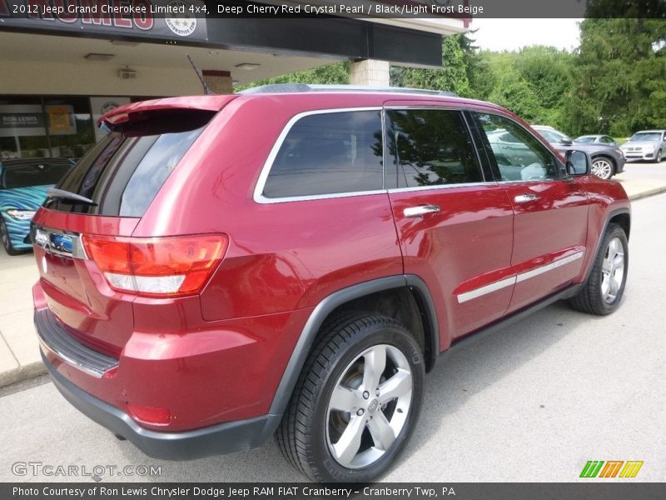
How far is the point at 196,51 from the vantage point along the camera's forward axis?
31.5ft

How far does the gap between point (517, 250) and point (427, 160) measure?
0.95m

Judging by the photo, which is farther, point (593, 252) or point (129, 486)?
point (593, 252)

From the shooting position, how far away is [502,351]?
12.5 feet

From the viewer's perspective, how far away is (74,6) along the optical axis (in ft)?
21.1

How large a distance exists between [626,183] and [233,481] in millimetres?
15218

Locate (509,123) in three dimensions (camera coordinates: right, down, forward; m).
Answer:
(1.24, -0.89, 3.43)

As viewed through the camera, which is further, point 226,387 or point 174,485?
point 174,485

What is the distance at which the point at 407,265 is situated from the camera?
2371 mm

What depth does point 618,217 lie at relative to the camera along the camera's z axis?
4.46 meters

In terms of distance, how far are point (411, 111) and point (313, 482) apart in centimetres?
198

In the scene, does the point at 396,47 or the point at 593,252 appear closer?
the point at 593,252

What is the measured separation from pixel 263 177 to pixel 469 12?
1116 cm

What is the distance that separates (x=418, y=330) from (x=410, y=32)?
32.6 feet

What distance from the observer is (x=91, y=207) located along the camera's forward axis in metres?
2.07

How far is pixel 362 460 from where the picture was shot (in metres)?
2.38

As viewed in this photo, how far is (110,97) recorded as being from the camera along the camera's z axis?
11633mm

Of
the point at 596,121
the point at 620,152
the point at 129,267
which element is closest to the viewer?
the point at 129,267

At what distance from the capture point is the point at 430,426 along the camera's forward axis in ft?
9.41

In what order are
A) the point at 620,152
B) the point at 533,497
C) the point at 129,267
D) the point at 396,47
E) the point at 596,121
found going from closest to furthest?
the point at 129,267 < the point at 533,497 < the point at 396,47 < the point at 620,152 < the point at 596,121

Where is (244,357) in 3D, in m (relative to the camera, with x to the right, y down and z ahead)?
(-0.34, 0.41, 1.87)

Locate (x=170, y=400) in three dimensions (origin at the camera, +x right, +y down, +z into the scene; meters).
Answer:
(-0.60, 0.55, 1.79)

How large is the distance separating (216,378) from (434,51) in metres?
11.6
